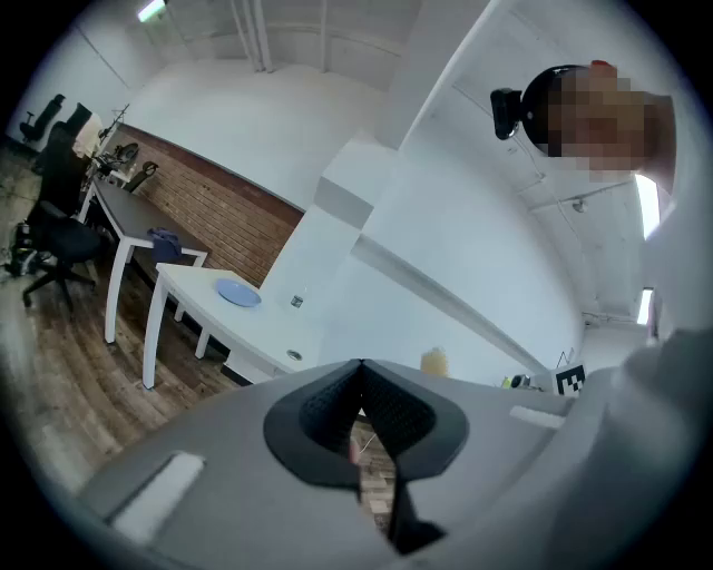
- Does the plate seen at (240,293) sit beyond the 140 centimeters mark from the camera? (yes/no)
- No
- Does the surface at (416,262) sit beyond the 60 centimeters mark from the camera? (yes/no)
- Yes
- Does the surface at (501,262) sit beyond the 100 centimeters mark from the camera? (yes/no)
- Yes
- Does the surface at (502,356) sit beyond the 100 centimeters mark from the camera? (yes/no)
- Yes
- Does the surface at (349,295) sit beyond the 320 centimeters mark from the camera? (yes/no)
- No
